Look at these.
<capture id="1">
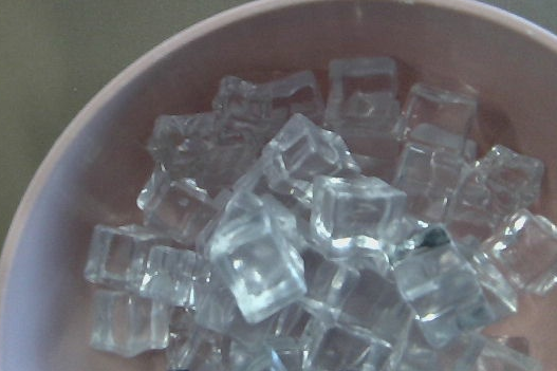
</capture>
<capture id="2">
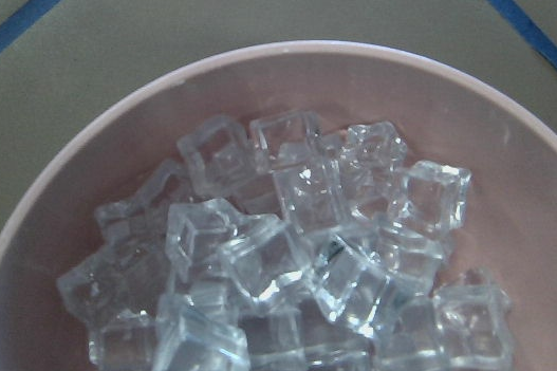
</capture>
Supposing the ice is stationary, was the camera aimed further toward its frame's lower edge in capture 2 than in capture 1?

yes

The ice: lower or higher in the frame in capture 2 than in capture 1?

higher

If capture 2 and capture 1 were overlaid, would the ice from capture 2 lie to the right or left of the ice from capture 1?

right

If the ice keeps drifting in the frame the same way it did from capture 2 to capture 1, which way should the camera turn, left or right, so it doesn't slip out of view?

left

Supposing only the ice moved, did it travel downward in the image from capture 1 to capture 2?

no

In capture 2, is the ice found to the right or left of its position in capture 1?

right

